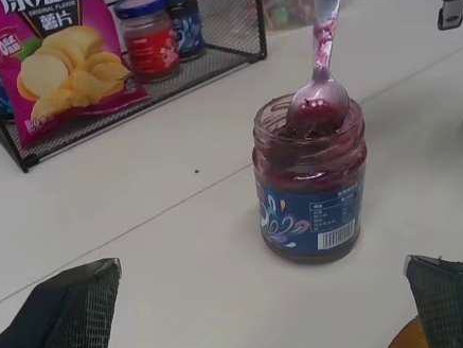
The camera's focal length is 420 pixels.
**Question:** I'm curious how wide the dark jam @ x=308, y=169 is.
**Answer:** 5.6 centimeters

**Question:** What is the direct line distance between the spoon @ x=320, y=105 and the dark jam @ x=308, y=169?
**Answer:** 3.1 centimeters

**Question:** Camera distance of the spoon?
**Answer:** 20.0 centimeters

